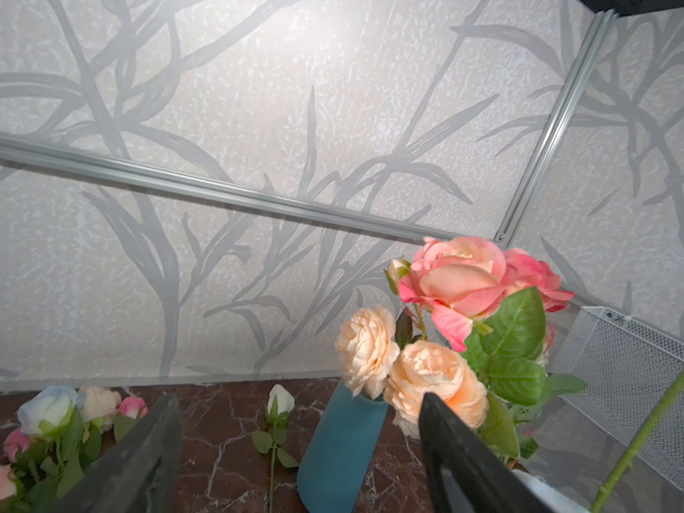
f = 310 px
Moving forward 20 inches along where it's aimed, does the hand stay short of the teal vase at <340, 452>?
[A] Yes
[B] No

[B]

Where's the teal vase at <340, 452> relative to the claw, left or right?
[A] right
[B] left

[A]

